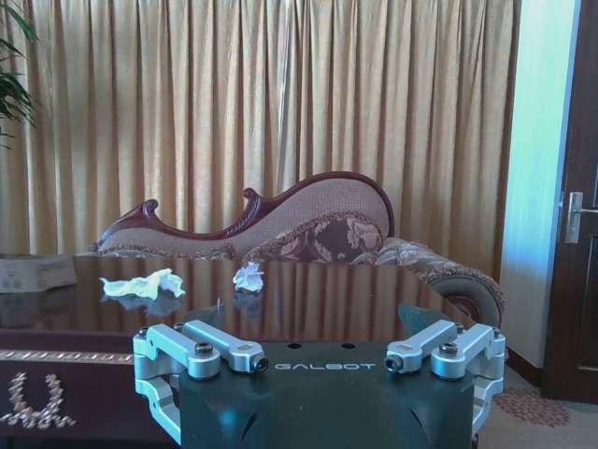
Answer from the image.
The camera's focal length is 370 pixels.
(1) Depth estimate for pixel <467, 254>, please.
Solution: About 261.2 centimeters.
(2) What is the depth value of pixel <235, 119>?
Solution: About 250.0 centimeters.
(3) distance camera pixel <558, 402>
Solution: About 171.5 centimeters.
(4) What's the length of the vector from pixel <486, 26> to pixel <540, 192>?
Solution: About 134.3 centimeters.
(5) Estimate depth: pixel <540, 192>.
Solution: About 186.5 centimeters.
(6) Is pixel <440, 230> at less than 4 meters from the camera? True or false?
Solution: True.
